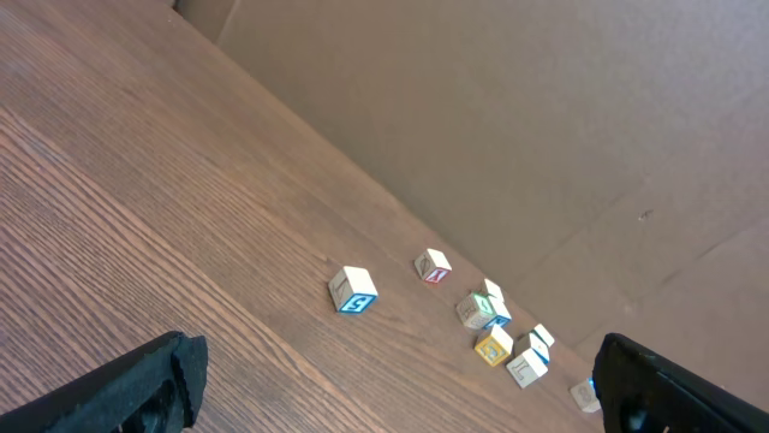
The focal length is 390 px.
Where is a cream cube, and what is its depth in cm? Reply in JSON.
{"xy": [351, 286], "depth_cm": 34.7}
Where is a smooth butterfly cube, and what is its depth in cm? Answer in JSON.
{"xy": [495, 342], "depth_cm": 44.4}
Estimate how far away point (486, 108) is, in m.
0.58
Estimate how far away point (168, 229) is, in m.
0.30
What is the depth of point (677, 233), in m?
0.56
